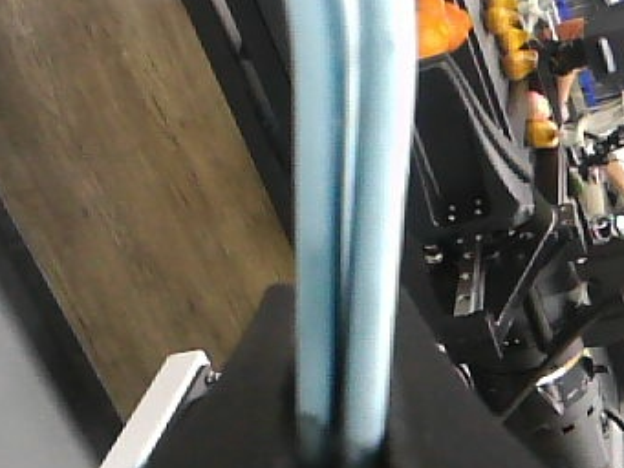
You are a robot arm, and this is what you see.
* **closer: the point at <319, 446> or the point at <24, 55>:** the point at <319, 446>
* **closer: the point at <372, 103> or the point at <107, 41>:** the point at <372, 103>
* **the point at <119, 222> camera range:** 1.35 metres
* **viewer distance to the point at <50, 132>:** 1.34 metres
* **range to the point at <147, 75>:** 1.24 metres
* **distance from the point at <372, 103> to the point at <119, 222>:** 1.30 metres
